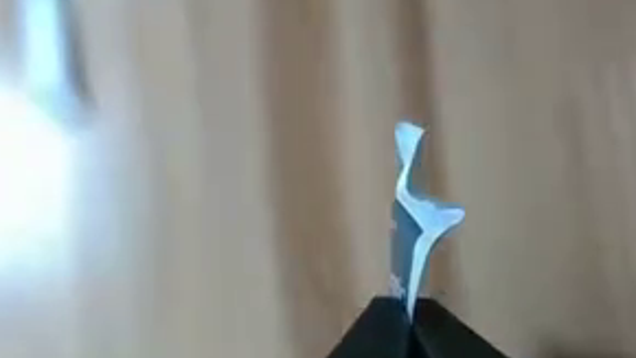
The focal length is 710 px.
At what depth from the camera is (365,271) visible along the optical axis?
309mm

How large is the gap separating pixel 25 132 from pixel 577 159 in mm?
324

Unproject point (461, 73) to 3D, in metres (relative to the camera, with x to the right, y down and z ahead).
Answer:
(0.061, -0.044, 0.302)

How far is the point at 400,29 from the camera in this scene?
12.60 inches

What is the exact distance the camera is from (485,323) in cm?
27.9

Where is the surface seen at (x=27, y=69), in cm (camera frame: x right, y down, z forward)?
(-17.7, -6.6, 44.4)

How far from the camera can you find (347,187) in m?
0.321

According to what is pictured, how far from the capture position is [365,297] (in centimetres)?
30.8

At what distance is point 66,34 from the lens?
430 millimetres

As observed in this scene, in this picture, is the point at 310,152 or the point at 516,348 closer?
the point at 516,348

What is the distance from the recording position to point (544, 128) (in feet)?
0.919

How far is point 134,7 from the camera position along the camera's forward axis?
40.7 cm

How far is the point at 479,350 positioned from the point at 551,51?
0.224 metres

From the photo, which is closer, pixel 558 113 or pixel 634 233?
pixel 634 233

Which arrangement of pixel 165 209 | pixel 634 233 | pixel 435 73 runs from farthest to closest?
pixel 165 209 → pixel 435 73 → pixel 634 233

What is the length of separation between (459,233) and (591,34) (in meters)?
0.094

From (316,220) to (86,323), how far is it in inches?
6.02

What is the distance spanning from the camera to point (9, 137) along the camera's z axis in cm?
44.4

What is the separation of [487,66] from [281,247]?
123 millimetres

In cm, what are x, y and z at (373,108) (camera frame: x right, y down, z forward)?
(2.5, -3.1, 32.0)

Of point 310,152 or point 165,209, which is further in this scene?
point 165,209

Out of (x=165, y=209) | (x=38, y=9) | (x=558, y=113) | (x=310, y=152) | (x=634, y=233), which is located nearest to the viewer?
(x=634, y=233)
